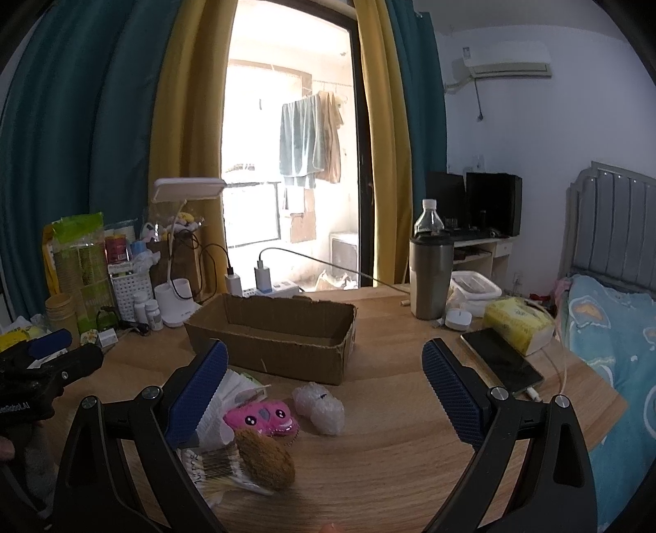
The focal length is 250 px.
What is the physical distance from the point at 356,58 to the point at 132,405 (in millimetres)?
1661

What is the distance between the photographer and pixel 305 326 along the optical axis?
1.426 feet

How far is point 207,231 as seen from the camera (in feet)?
2.220

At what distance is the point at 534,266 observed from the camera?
4.982 ft

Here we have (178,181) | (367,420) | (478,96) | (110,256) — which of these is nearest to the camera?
(367,420)

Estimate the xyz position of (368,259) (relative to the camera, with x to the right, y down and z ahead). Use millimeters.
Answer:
(261, -53, 1470)

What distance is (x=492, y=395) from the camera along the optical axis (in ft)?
0.197

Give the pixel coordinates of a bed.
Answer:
[611,328]

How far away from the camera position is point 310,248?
84.05 inches

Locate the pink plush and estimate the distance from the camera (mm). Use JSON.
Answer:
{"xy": [262, 417], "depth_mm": 227}

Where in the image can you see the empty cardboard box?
(283, 340)

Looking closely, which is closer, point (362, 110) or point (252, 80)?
point (362, 110)

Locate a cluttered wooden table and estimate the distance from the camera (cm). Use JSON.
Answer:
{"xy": [390, 451], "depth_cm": 20.6}

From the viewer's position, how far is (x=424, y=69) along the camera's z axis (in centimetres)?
126.0

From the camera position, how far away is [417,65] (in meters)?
1.214

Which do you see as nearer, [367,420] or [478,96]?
[367,420]

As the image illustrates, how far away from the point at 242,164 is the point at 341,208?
876 mm

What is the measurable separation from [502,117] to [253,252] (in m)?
2.540

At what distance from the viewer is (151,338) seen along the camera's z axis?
1.361 ft

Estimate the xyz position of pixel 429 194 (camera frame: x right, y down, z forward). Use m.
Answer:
(0.678, -0.480, 1.489)

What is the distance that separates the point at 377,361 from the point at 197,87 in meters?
0.861
